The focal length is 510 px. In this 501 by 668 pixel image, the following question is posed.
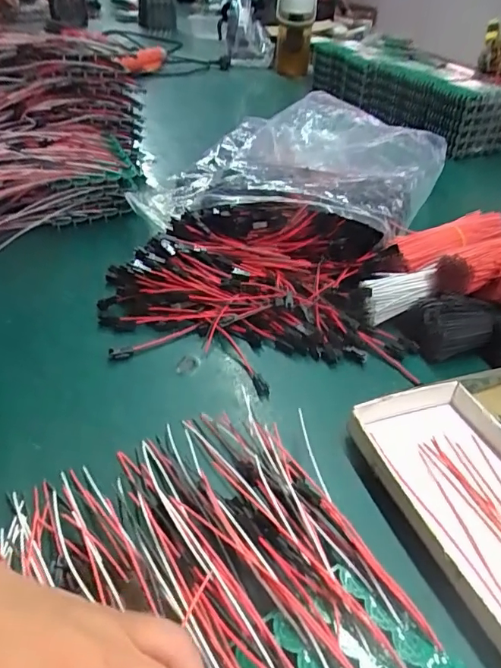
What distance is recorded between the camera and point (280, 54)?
1.285 metres

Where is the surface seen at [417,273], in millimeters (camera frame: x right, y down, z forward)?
(145, -52, 439)

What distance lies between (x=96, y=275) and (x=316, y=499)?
330 mm

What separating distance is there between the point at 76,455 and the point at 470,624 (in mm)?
246

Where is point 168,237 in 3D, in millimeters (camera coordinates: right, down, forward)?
(-81, -95, 498)

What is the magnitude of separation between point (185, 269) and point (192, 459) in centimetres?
20.7

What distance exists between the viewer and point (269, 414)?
37.5 cm

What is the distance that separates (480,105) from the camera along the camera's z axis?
75.5 cm

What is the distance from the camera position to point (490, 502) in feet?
1.022

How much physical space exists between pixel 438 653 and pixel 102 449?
0.736 feet

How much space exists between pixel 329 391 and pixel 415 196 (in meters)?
0.272

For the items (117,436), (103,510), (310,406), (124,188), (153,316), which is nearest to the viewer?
(103,510)

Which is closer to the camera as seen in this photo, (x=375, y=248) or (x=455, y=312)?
(x=455, y=312)

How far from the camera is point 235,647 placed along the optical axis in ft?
0.769

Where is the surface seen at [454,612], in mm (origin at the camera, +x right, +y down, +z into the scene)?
(105, 143, 261)

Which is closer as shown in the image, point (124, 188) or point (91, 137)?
point (124, 188)

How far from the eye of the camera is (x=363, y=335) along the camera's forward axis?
1.390 ft

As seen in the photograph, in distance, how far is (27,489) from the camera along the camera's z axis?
1.006ft

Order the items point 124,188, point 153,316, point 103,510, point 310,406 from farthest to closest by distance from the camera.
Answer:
point 124,188, point 153,316, point 310,406, point 103,510

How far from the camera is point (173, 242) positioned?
1.619ft

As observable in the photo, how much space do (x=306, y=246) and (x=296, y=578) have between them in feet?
1.056

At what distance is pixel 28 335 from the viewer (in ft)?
1.440
